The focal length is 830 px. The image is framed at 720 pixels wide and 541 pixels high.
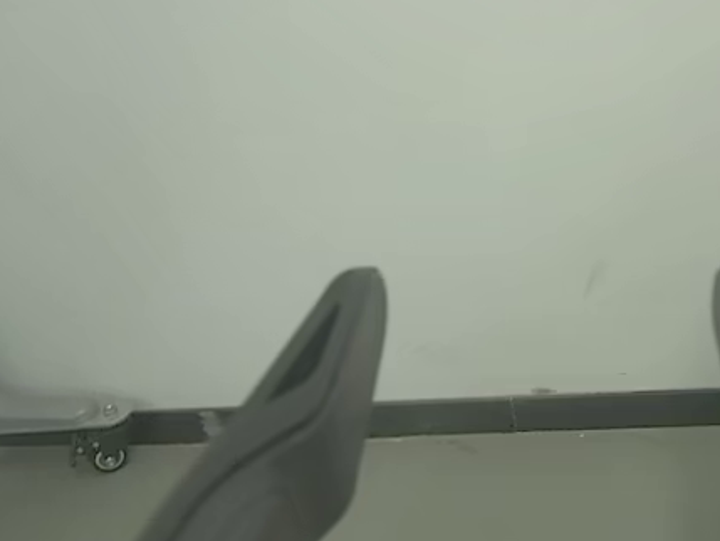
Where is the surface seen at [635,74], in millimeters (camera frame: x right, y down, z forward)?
(239, -172, 704)

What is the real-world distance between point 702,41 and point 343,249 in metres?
0.396

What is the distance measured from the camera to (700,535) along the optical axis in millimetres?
726

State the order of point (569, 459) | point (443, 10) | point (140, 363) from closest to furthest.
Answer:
point (443, 10) < point (569, 459) < point (140, 363)

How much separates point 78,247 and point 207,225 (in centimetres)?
16.0

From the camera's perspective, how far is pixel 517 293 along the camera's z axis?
0.836 m

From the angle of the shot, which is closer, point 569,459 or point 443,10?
point 443,10

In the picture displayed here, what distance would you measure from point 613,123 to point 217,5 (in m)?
0.376

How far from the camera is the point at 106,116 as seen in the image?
35.22 inches

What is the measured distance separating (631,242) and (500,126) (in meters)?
0.168

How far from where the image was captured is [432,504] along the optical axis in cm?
85.9

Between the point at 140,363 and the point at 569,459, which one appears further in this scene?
the point at 140,363

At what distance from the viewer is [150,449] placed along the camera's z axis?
1063 mm

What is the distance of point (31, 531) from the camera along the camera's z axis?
972 millimetres

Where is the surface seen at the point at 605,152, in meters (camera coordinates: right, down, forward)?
(0.225, -0.110, 0.743)

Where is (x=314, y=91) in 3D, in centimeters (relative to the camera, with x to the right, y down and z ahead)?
(-3.8, -16.7, 81.1)

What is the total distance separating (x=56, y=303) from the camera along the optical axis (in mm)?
1017

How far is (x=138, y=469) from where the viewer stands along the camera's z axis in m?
1.035

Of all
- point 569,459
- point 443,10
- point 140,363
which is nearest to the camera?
point 443,10

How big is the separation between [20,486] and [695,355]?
2.630ft

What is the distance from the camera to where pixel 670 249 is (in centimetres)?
76.4

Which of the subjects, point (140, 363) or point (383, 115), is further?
point (140, 363)

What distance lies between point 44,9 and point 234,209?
252 millimetres
